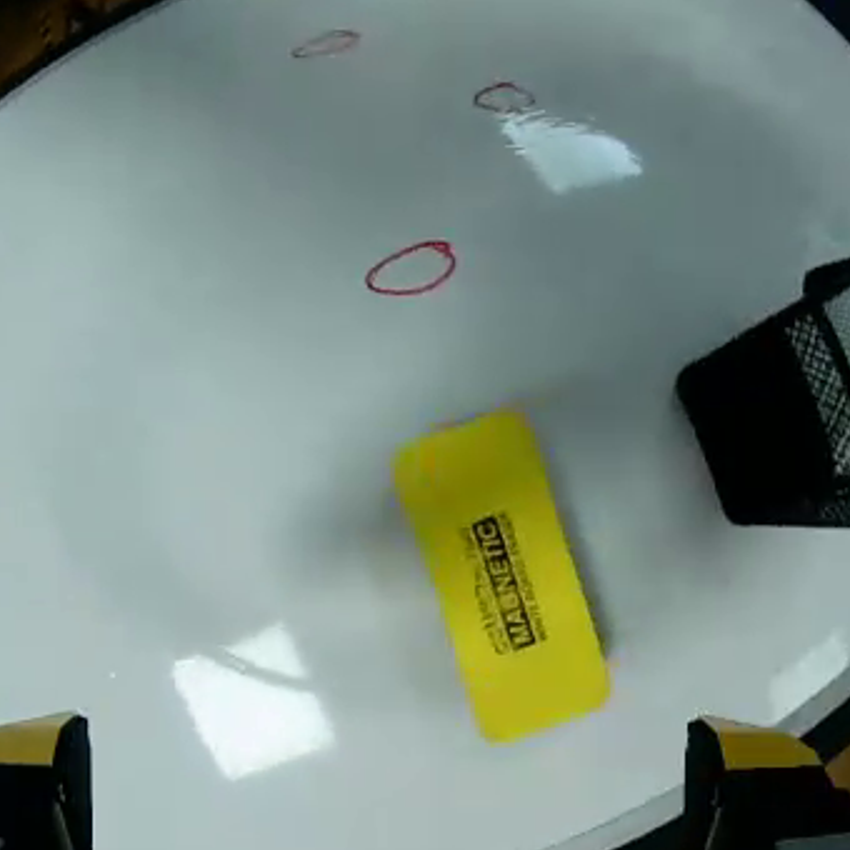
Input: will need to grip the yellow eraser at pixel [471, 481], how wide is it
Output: ~46 mm
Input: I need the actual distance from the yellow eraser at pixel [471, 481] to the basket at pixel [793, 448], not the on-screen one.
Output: ~115 mm
